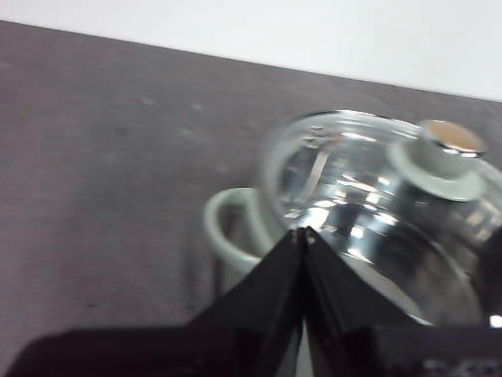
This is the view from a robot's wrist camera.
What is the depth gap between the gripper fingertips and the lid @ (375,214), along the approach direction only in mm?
Roughly 244 mm ahead of the tips.

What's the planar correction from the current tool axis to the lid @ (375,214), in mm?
Go 66 mm to the right and 124 mm down.

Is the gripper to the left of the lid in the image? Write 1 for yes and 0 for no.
1

